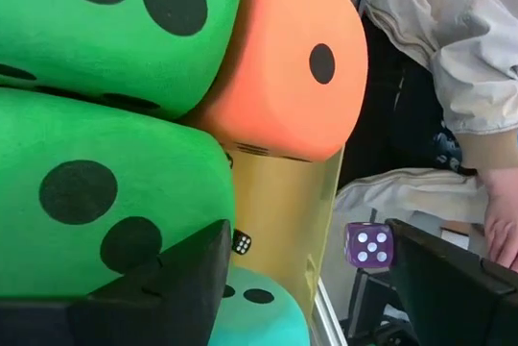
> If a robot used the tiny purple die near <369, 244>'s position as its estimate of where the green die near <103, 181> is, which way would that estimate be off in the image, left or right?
right
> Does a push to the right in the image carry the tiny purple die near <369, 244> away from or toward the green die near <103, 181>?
away from
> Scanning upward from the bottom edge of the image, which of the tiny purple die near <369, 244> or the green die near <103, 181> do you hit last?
the green die
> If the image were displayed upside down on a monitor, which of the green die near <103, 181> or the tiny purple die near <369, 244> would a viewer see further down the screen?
the green die
